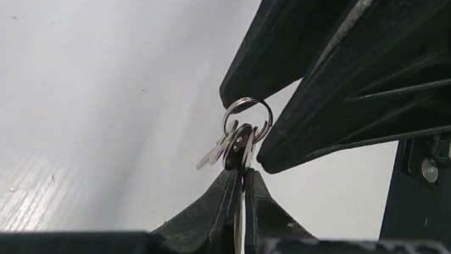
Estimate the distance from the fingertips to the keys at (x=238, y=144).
2.5 centimetres
